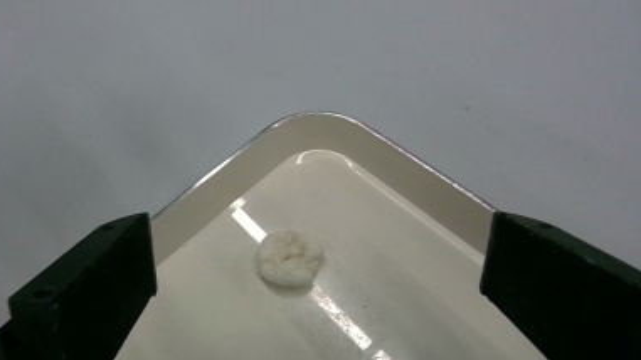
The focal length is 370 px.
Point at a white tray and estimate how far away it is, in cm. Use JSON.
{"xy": [394, 335], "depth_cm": 12.6}
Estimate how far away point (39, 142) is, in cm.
20.1
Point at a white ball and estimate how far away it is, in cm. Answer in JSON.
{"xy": [290, 256], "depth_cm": 13.5}
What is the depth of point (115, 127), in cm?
20.0
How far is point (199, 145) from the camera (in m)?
0.185
